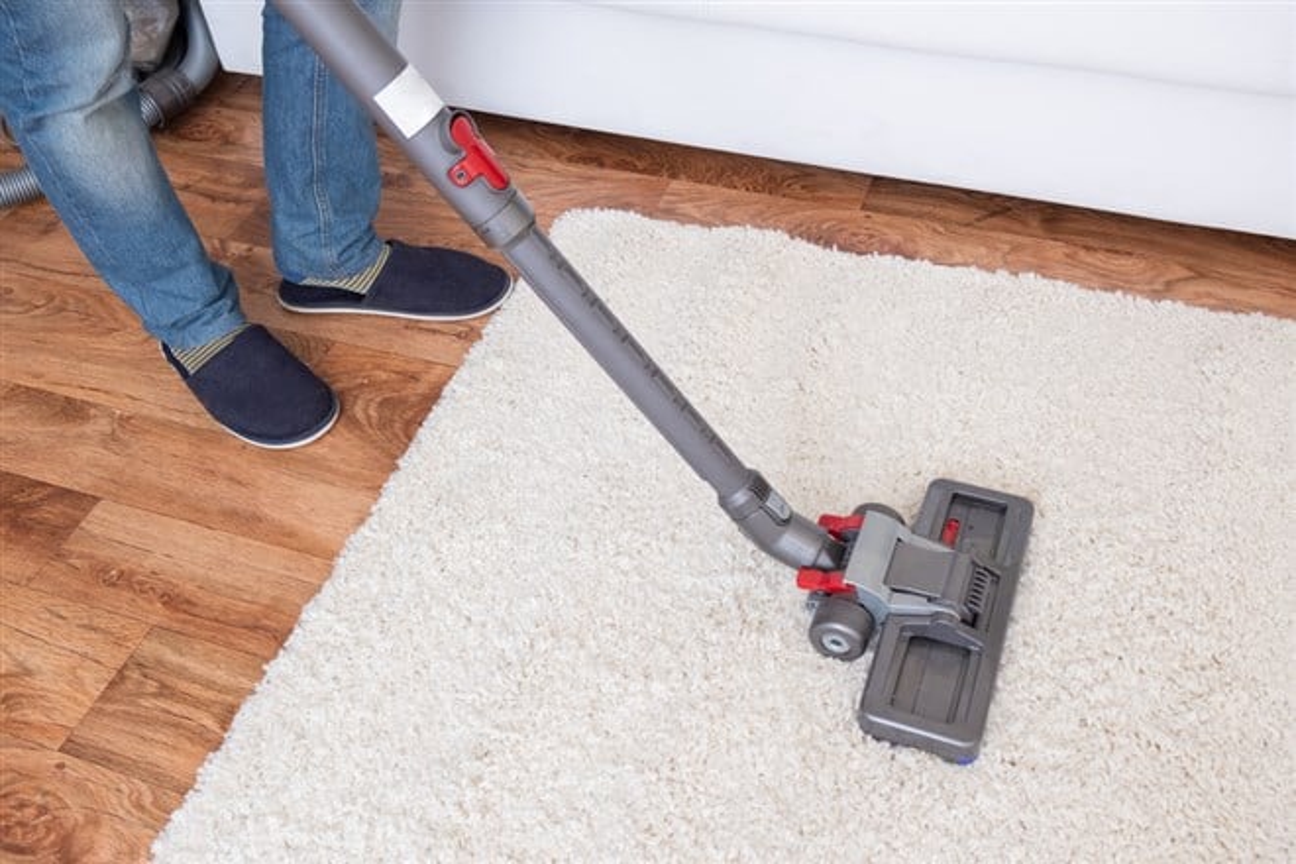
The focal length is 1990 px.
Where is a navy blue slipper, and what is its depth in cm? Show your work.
Location: (413, 287)
Endpoints: (279, 299), (511, 279)
Apparent size = √((511 − 279)² + (299 − 279)²) = 233 px
Actual size ≈ 26.2 cm
Depth = focal length × actual size / apparent size = 1990 × 26.2 / 233 = 223.8 cm
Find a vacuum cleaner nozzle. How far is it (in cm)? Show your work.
Location: (923, 611)
Endpoints: (908, 745), (941, 480)
Apparent size = √((941 − 908)² + (745 − 480)²) = 267 px
Actual size ≈ 24.7 cm
Depth = focal length × actual size / apparent size = 1990 × 24.7 / 267 = 184.1 cm
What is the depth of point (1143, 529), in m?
1.97
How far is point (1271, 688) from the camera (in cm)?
184.5
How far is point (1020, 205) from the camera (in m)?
2.35
